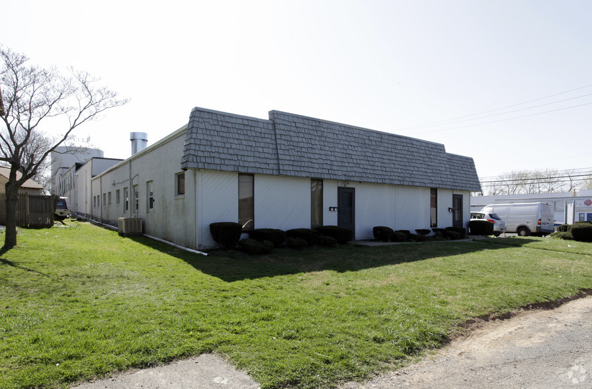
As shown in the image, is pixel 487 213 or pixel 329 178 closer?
pixel 329 178

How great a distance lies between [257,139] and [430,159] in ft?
37.2

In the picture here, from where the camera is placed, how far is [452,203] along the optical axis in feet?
69.3

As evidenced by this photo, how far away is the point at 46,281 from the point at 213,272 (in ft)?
10.6

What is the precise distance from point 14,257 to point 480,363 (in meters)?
10.1

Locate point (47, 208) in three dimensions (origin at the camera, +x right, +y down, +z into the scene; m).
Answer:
(-12.44, 0.71, 18.31)

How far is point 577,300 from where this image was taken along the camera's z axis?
286 inches

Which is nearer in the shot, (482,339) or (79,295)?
(482,339)

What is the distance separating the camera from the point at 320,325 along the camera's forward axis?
16.2ft

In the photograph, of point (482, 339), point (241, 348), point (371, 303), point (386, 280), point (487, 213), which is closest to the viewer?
point (241, 348)

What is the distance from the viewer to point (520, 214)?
23812mm

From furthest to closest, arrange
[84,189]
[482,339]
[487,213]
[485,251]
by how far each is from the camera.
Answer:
[84,189] → [487,213] → [485,251] → [482,339]

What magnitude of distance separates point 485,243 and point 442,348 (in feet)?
42.9

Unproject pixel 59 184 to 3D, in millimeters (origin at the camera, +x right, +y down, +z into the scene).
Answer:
(-33838, -1469, 52469)

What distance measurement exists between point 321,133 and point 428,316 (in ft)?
35.3

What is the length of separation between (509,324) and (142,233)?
1561 centimetres

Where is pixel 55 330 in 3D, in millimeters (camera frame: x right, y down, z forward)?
(-2912, 1649, 4441)

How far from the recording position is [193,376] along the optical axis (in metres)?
3.59

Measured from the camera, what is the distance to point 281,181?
13.8 meters

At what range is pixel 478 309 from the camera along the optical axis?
600 cm

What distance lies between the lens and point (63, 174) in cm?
4834

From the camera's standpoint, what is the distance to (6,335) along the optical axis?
427 cm

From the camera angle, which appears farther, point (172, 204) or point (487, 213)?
point (487, 213)
